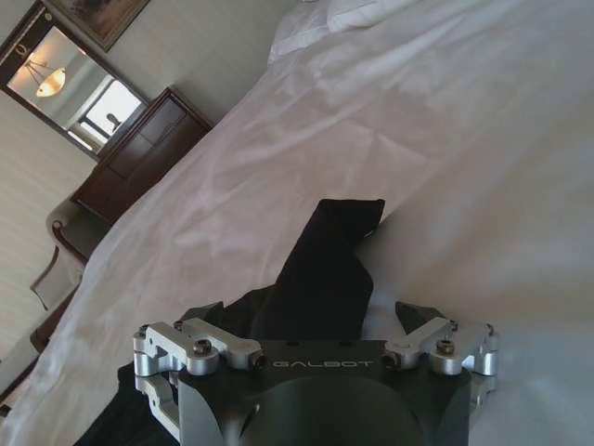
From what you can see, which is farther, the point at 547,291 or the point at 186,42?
the point at 186,42

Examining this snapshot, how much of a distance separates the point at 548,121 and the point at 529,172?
0.041 metres

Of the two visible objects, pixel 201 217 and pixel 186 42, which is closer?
pixel 201 217

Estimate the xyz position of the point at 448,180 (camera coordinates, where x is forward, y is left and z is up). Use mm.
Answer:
(239, -103, 30)

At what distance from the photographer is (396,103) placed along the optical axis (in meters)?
0.390

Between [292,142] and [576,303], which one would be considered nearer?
[576,303]

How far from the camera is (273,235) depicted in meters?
0.412

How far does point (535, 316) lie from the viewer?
0.148 m

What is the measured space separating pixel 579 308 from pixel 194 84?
11.075 feet

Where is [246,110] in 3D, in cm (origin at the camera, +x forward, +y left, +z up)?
(99.1, 12.6, 31.8)

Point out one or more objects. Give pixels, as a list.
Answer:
- sleeve (326,266)

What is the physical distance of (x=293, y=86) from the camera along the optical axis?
2.325ft

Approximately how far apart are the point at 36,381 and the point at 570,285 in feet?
3.304

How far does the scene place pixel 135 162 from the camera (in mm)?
2815

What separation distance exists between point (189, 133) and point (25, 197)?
5.477 ft

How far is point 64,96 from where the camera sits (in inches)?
114.80

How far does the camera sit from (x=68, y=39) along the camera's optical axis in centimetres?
277.5

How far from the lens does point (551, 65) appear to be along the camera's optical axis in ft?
0.789
